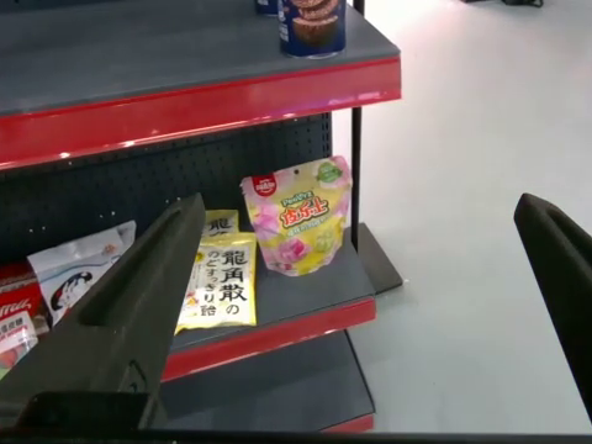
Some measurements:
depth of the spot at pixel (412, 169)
183.6 centimeters.
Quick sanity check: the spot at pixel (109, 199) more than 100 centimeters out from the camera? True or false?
False.
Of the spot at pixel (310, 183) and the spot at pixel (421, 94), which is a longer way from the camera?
The spot at pixel (421, 94).
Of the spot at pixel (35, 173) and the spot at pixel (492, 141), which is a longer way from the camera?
The spot at pixel (492, 141).
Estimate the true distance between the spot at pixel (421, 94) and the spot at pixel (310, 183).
187.8 centimeters.
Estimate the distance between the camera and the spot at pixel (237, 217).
84.3 centimeters.
